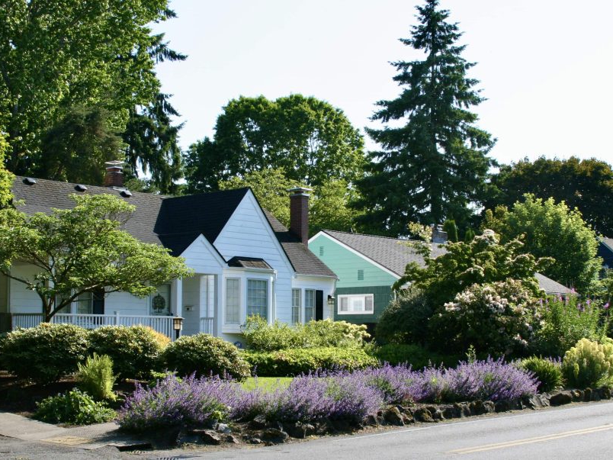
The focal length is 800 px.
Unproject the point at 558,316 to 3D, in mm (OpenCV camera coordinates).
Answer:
(8116, 2776, 25580)

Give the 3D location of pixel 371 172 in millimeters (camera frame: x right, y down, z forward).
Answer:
(5090, -4465, 62563)

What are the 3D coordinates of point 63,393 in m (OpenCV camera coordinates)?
(-5.24, 3.53, 17.59)

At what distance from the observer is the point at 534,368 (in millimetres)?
21809

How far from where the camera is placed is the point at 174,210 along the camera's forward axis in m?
33.6

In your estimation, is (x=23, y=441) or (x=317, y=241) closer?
(x=23, y=441)

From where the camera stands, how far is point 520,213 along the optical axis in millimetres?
49343

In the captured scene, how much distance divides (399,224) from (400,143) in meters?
6.15

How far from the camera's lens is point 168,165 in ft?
176

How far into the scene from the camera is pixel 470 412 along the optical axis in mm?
18098

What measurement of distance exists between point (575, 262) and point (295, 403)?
123 feet

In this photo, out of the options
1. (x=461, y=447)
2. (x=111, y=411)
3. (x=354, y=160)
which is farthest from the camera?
(x=354, y=160)

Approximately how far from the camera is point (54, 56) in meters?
38.1

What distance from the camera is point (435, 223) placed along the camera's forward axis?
58.5 meters

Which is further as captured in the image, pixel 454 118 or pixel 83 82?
pixel 454 118

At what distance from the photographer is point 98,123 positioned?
132ft

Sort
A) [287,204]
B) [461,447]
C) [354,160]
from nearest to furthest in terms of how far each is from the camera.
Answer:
[461,447] < [287,204] < [354,160]

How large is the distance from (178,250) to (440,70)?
3740cm

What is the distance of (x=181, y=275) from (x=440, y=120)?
132 feet

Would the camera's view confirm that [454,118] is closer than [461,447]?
No

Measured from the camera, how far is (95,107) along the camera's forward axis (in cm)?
4122

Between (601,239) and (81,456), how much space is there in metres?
58.8

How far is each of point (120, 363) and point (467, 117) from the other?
45848mm
